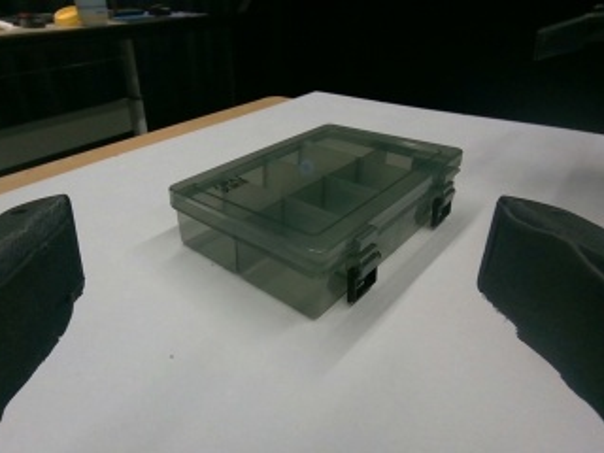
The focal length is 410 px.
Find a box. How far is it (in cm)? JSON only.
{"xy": [297, 214], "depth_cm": 27.4}
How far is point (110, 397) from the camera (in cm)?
19.7
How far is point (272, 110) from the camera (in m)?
0.64
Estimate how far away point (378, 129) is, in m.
0.55
